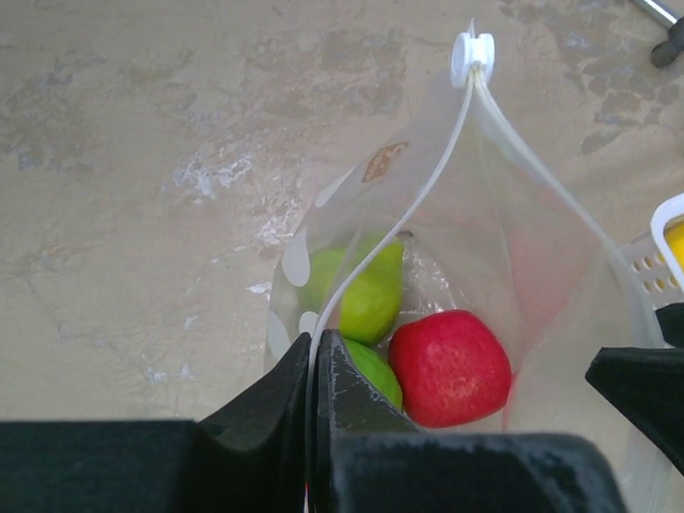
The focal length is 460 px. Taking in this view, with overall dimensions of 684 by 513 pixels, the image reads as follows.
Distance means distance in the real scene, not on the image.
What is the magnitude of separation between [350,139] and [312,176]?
0.144ft

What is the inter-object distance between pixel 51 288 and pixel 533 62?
1.446 feet

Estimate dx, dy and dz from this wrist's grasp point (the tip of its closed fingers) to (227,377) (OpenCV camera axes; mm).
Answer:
(-81, 67, 204)

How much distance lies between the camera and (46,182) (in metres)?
0.402

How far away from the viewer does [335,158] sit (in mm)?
377

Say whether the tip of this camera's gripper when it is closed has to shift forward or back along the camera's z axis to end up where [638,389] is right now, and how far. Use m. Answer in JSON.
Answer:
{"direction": "back", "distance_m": 0.019}

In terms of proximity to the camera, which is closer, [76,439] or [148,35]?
[76,439]

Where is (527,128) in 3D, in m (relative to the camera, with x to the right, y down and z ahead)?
(0.148, -0.102, 0.364)

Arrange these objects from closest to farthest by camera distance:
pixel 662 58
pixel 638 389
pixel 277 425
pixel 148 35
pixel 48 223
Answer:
1. pixel 277 425
2. pixel 638 389
3. pixel 662 58
4. pixel 48 223
5. pixel 148 35

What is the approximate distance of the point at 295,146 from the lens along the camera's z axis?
0.382m

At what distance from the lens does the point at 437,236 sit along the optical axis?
0.357 m

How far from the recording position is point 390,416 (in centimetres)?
8.1

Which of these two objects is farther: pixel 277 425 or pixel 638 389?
pixel 638 389

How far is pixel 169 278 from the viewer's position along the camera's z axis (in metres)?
0.372

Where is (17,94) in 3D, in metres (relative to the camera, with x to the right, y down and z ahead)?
(-0.300, -0.150, 0.424)

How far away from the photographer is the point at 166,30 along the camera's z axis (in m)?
0.419

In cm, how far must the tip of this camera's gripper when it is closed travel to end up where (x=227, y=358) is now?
22.8

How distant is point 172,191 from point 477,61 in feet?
1.018

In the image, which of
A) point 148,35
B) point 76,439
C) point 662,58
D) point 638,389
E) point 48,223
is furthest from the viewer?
point 148,35

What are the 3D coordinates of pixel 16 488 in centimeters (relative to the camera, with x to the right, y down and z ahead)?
(-2.1, 1.5, 2.9)

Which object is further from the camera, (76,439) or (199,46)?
(199,46)

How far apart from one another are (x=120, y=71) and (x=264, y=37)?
13.5 centimetres

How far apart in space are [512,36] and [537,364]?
0.267m

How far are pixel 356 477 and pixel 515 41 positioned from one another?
42.4 centimetres

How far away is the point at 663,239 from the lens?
255 mm

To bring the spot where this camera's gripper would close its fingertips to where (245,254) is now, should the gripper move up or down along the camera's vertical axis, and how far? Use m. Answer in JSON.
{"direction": "up", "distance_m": 0.027}

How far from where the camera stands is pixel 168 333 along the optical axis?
0.364 meters
